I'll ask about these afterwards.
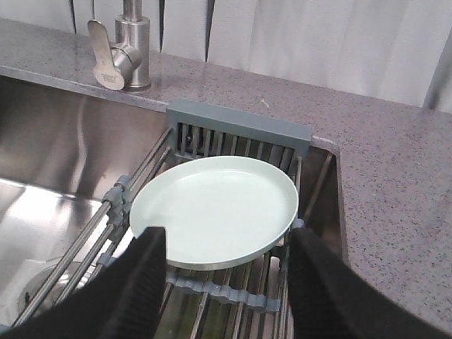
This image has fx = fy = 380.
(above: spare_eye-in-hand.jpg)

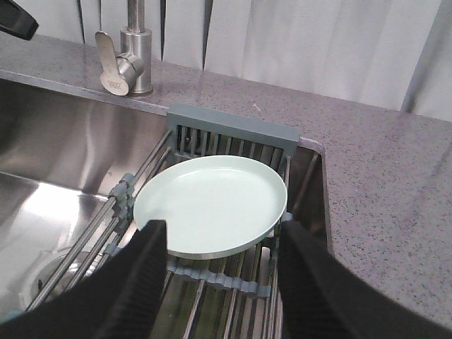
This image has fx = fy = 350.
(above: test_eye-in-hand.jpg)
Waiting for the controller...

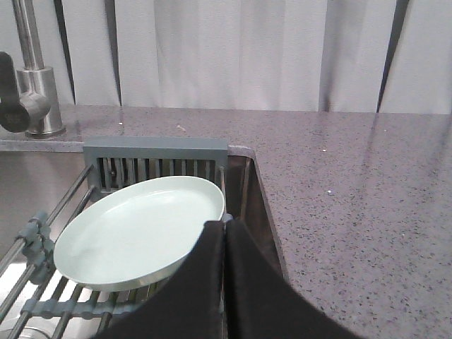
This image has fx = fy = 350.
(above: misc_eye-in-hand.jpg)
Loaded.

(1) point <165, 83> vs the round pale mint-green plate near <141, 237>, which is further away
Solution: Point <165, 83>
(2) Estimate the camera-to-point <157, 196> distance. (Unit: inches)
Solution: 17.8 inches
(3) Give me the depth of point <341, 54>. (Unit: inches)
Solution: 24.8 inches
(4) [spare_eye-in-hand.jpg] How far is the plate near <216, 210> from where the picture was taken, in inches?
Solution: 17.3 inches
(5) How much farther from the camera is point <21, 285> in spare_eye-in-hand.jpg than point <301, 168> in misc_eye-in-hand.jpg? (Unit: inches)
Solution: 2.6 inches
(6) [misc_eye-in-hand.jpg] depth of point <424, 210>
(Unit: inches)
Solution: 13.2 inches
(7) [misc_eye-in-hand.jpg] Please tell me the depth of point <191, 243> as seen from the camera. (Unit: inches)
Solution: 13.9 inches
